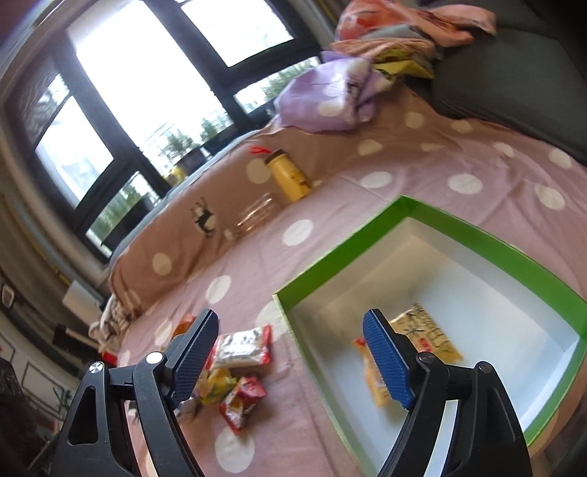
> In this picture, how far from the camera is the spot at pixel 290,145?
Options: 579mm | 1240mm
579mm
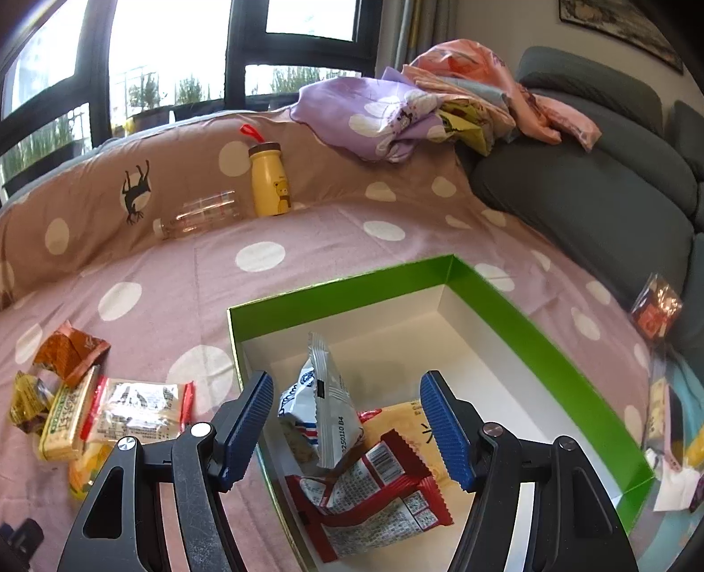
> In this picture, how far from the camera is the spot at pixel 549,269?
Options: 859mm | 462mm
462mm
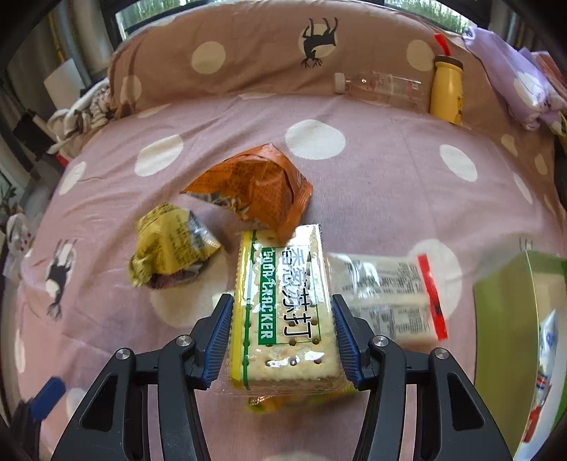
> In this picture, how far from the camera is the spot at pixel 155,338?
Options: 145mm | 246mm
145mm
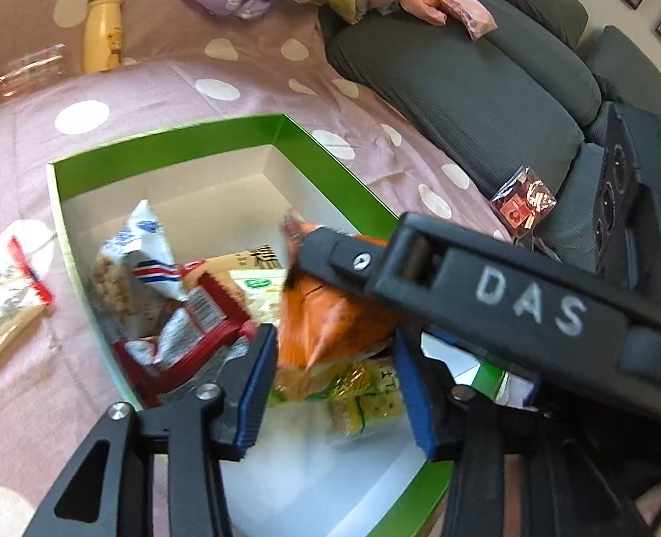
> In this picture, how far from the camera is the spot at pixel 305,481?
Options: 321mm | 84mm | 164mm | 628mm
164mm
